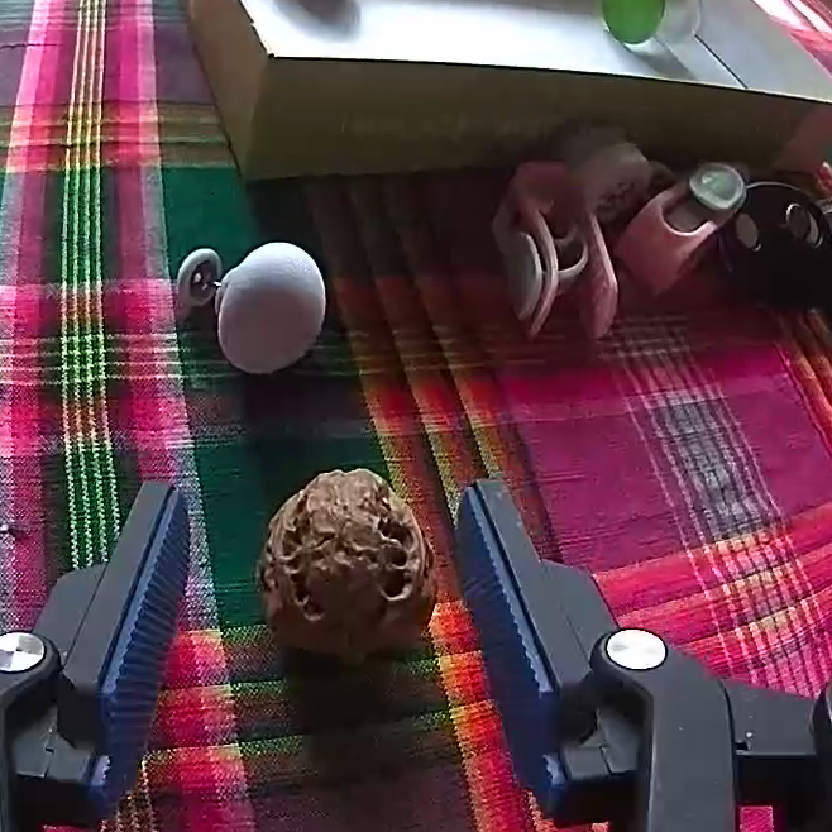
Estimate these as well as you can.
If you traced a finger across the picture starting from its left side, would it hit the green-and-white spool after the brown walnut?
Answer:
Yes
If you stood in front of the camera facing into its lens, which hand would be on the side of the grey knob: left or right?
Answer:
Right
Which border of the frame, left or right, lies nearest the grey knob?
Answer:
Left
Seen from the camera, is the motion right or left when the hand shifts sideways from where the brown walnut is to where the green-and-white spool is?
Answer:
Right
